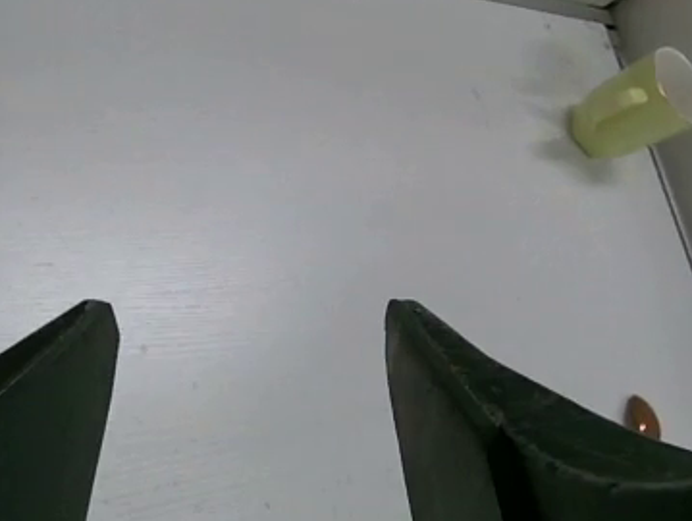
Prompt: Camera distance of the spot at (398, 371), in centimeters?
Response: About 13.7 centimeters.

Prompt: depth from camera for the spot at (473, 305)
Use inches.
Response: It's 25.6 inches away.

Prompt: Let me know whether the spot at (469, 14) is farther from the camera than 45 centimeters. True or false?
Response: True.

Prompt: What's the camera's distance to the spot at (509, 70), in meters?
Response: Close to 0.794 meters.

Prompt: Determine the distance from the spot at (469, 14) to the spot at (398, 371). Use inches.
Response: About 28.1 inches.

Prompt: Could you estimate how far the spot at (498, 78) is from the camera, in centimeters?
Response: Roughly 77.9 centimeters from the viewpoint.

